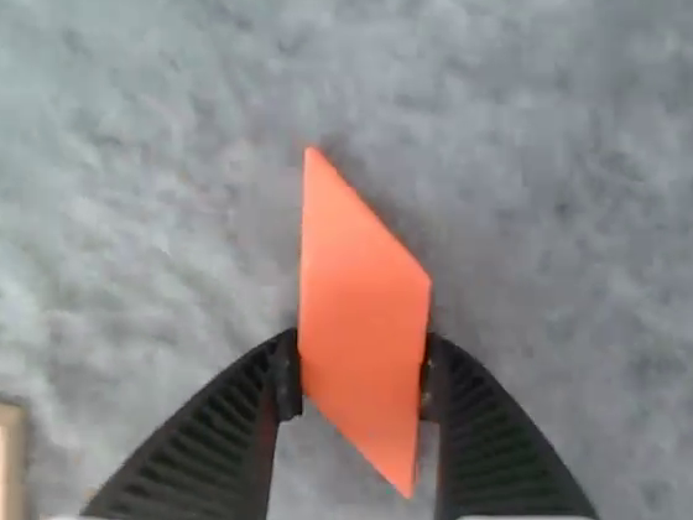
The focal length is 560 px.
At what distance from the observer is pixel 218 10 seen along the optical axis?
111 mm

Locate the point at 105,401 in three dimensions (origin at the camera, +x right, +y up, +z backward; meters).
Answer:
(-0.054, -0.032, -0.128)

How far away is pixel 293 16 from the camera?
11.2 cm

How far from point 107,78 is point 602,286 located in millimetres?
113

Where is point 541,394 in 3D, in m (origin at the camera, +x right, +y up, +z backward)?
(0.045, -0.031, -0.130)

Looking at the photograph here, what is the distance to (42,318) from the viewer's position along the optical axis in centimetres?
12.4

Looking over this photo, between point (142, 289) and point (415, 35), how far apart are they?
78mm

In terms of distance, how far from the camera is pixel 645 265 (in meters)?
0.122

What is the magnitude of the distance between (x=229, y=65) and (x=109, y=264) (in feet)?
0.162

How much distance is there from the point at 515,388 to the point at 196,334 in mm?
75

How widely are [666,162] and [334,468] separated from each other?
9.9 cm

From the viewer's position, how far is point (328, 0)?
0.111 meters

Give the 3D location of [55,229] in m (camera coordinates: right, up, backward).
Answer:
(-0.062, 0.006, -0.120)

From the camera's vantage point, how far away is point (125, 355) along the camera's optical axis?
126mm

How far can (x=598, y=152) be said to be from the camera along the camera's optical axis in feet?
0.381

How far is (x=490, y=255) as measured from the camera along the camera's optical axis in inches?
4.81

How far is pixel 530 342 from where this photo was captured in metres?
0.126

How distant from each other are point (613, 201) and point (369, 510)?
0.297 feet
